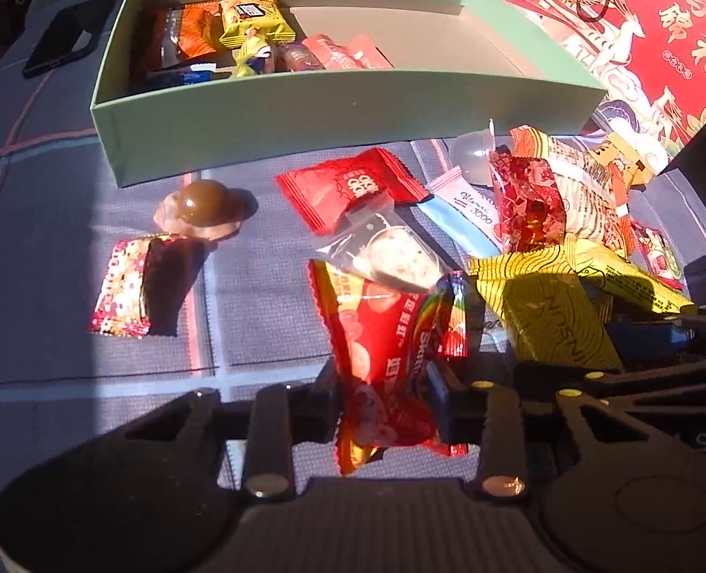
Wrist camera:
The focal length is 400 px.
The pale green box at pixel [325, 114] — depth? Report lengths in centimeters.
Roughly 21.4 centimeters from the viewpoint.
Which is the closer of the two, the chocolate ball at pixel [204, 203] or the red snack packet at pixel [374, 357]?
The closer one is the red snack packet.
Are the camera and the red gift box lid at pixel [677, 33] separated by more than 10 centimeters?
yes
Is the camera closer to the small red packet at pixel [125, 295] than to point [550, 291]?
yes
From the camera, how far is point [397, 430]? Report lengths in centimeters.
Roughly 13.4 centimeters from the viewpoint.
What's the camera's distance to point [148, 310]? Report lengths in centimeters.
It's about 16.2 centimeters away.
